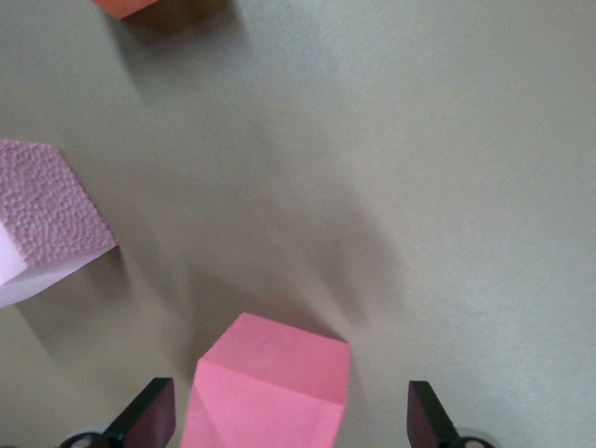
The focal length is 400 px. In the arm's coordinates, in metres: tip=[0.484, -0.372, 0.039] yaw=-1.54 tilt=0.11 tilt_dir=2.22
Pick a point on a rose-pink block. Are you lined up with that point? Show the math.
Rose-pink block: pixel (265, 406)
Where the gripper would land: (292, 401)
Error right in the picture ≈ -0.007 m
Error up in the picture ≈ 0.008 m
Picture right, in the arm's axes = (cos(yaw), sin(yaw)) = (cos(-1.54), sin(-1.54)) = (0.031, -1.000)
Picture up, in the arm's axes = (-sin(yaw), cos(yaw)) = (1.000, 0.031)
Move = error right · picture right + error up · picture up = -0.007 · (0.031, -1.000) + 0.008 · (1.000, 0.031) = (0.008, 0.007) m
Target = tip + move = (0.484, -0.372) + (0.008, 0.007) = (0.492, -0.365) m
Length of the move = √(0.008² + 0.007²) = 0.011 m
Lined up (within 0.02 m)? 0.011 < 0.02, so yes
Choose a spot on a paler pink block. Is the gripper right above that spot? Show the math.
Paler pink block: pixel (32, 221)
Where the gripper would land: (292, 401)
Error right in the picture ≈ -0.106 m
Error up in the picture ≈ 0.075 m
Picture right, in the arm's axes = (cos(yaw), sin(yaw)) = (cos(-1.54), sin(-1.54)) = (0.031, -1.000)
Picture up, in the arm's axes = (-sin(yaw), cos(yaw)) = (1.000, 0.031)
Move = error right · picture right + error up · picture up = -0.106 · (0.031, -1.000) + 0.075 · (1.000, 0.031) = (0.072, 0.108) m
Target = tip + move = (0.484, -0.372) + (0.072, 0.108) = (0.556, -0.264) m
Length of the move = √(0.072² + 0.108²) = 0.130 m
Lined up (within 0.02 m)? 0.130 ≥ 0.02, so no
